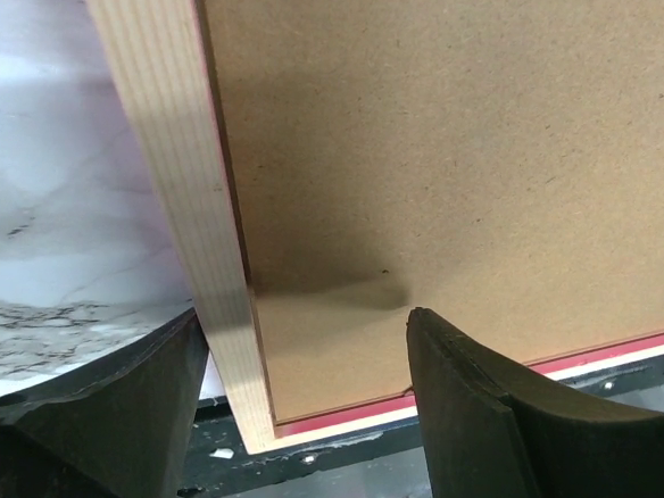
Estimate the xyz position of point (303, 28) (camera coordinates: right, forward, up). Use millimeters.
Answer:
(-6, 89, 44)

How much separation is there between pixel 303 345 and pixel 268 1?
0.12 meters

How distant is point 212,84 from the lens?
0.304 ft

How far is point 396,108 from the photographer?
10.7 cm

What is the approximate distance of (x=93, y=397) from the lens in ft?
0.24

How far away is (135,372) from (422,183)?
8.7cm

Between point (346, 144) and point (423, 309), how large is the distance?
5.7 cm

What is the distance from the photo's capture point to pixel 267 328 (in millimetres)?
155

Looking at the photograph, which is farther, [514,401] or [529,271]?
[529,271]

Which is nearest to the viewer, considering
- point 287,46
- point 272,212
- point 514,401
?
point 514,401

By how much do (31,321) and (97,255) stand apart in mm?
35

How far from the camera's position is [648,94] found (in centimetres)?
12.5

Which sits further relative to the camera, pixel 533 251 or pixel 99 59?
pixel 533 251

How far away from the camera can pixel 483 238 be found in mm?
152

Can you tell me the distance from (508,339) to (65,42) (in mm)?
205

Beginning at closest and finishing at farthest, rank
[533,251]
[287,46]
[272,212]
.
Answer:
[287,46] < [272,212] < [533,251]

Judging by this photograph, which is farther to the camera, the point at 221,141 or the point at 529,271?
the point at 529,271

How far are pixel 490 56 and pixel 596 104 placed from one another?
4.1 cm

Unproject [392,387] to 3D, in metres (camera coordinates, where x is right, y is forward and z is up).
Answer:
(0.030, 0.216, -0.068)

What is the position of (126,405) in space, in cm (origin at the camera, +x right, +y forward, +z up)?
(-3.9, 8.3, -3.0)

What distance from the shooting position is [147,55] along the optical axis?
0.08 meters

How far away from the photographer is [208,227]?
0.355 ft

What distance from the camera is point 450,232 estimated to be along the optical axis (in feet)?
0.48
